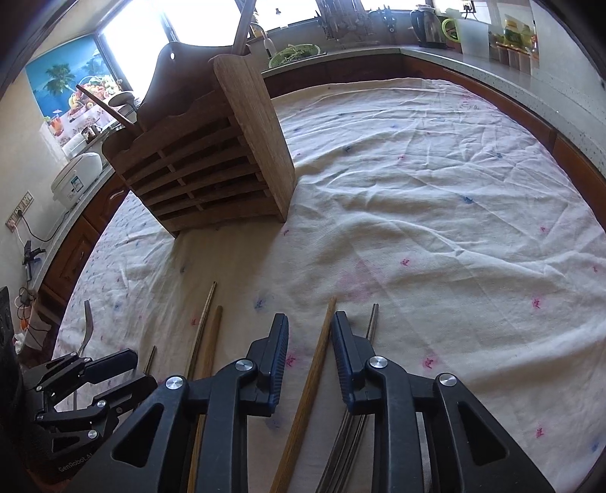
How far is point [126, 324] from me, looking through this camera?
6.9 in
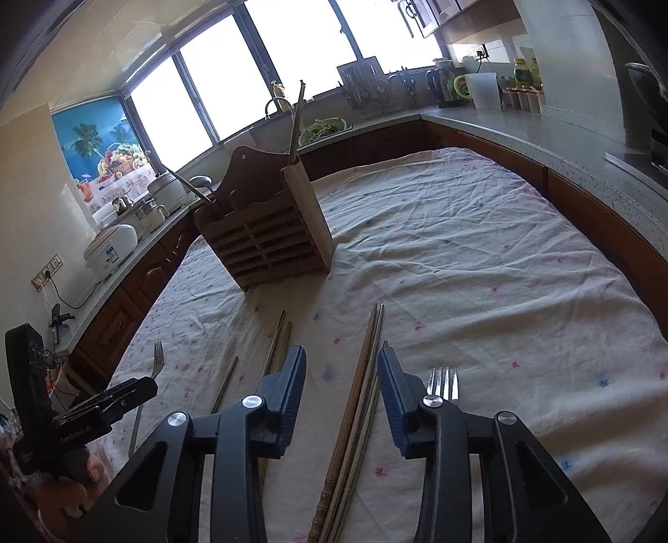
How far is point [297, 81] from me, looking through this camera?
56.0 in
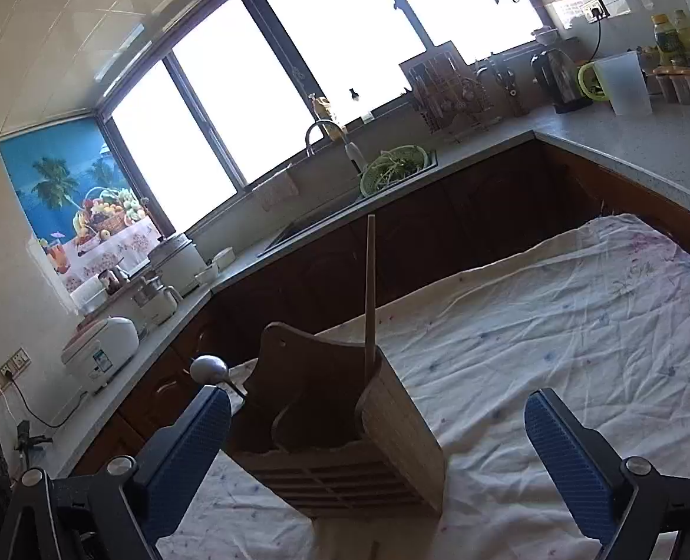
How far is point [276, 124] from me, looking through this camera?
74.8 in
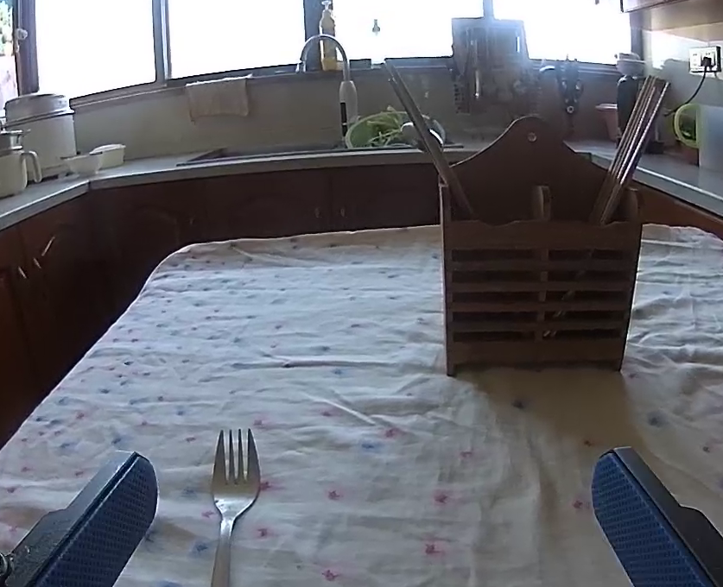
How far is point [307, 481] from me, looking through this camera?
11.3 in
